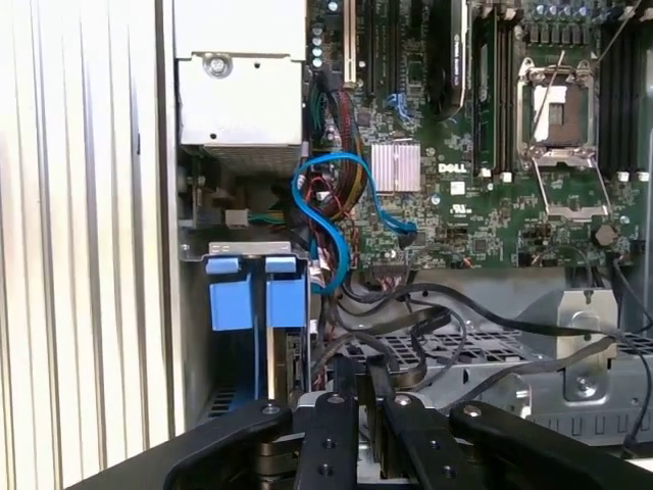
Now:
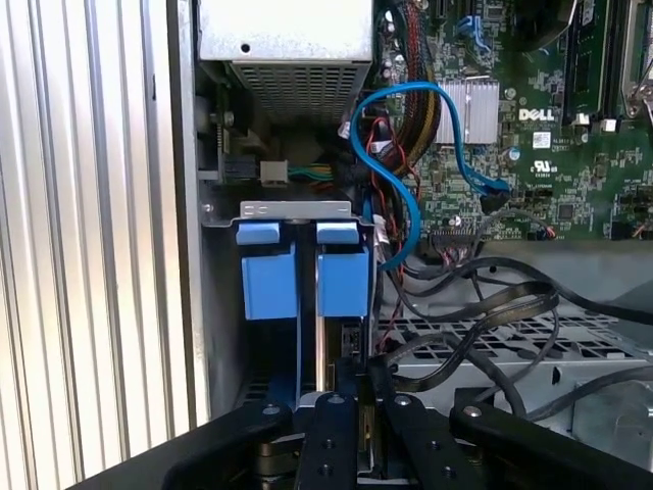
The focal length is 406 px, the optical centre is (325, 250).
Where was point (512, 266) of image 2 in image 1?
[439, 291]
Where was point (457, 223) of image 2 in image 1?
[392, 255]
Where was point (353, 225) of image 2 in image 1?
[292, 258]
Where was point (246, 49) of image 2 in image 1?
[214, 137]
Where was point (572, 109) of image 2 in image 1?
[479, 164]
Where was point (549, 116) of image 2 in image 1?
[462, 169]
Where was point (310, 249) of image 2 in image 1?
[262, 277]
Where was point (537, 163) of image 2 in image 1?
[455, 206]
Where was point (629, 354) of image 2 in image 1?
[523, 358]
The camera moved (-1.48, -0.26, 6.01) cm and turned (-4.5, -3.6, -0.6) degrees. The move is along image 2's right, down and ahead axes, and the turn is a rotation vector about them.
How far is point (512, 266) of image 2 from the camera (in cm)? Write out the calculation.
Match in image 1: (439, 291)
Lens distortion: small
Without the rotation = (439, 291) rotated by (4.5, 3.6, 0.6) degrees = (466, 261)
Shift in x = 466 - 512 = -46 px
Pixels from centre = 466 - 325 = 141 px
Depth = (focal length × move right - pixels from centre × move ahead) / shift = (406 × (-1.48) - 141 × 6.01) / (-46) = (-600.88 - 847.41) / (-46) = -1448.29 / (-46) = 31.5 cm
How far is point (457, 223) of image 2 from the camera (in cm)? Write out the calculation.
Match in image 1: (392, 255)
Lens distortion: small
Without the rotation = (392, 255) rotated by (4.5, 3.6, 0.6) degrees = (419, 224)
Shift in x = 419 - 457 = -38 px
Pixels from centre = 419 - 325 = 94 px
Depth = (focal length × move right - pixels from centre × move ahead) / shift = (406 × (-1.48) - 94 × 6.01) / (-38) = (-600.88 - 564.94) / (-38) = -1165.82 / (-38) = 30.7 cm
